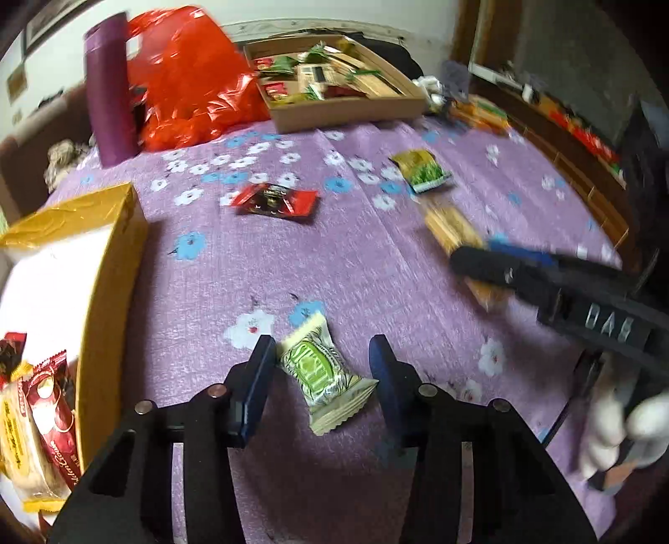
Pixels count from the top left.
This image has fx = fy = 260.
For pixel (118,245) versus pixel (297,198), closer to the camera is pixel (118,245).
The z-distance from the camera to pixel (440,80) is 11.9 inches.
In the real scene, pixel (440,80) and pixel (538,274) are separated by 16.0 inches, point to point.
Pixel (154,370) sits 4.4 inches from the camera.
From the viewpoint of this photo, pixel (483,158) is 11.1 inches away.
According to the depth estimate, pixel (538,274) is 3.0 inches from the camera.
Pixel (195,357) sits 4.8 inches from the camera.
